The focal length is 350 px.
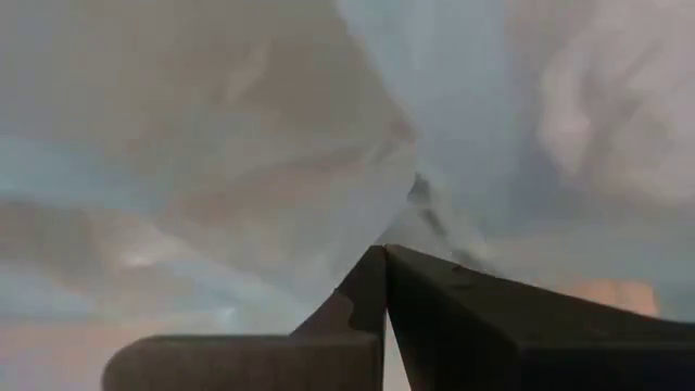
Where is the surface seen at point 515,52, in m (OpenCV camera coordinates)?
(0.098, -0.086, 0.206)

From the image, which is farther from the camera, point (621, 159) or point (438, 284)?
point (621, 159)

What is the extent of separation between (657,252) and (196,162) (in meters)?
0.295

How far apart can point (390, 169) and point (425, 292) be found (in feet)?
0.539

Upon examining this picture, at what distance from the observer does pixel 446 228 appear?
0.230 m

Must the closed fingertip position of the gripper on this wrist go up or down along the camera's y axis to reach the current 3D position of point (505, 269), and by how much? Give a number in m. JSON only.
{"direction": "down", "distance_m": 0.030}

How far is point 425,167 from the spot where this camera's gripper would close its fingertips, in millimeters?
129

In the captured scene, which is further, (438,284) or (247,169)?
(247,169)

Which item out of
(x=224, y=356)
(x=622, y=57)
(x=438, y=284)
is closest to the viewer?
(x=224, y=356)

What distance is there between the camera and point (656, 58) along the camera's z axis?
190 millimetres

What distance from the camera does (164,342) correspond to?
39 millimetres

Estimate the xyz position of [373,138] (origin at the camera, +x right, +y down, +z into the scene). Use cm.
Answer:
(1.6, -3.9, 22.9)

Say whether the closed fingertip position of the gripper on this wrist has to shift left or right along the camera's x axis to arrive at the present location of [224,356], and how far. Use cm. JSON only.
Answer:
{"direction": "left", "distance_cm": 2.4}

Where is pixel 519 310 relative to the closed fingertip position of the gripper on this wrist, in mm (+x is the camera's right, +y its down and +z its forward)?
(14, -2, -58)

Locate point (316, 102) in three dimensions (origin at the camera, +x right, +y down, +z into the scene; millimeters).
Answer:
(-21, -61, 226)

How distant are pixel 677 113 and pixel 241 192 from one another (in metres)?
0.264

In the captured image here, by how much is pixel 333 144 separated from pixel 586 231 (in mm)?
167

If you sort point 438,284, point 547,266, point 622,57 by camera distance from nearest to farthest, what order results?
point 438,284 → point 622,57 → point 547,266

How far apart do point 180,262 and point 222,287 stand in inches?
1.35

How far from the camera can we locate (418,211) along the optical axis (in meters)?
0.230

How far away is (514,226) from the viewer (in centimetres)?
23.0

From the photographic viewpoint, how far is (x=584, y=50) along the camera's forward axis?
198mm

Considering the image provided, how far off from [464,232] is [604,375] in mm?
202

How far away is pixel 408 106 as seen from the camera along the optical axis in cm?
22.0

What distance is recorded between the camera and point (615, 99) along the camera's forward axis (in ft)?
0.650

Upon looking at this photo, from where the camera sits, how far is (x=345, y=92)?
0.223 meters

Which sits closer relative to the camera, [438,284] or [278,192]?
[438,284]
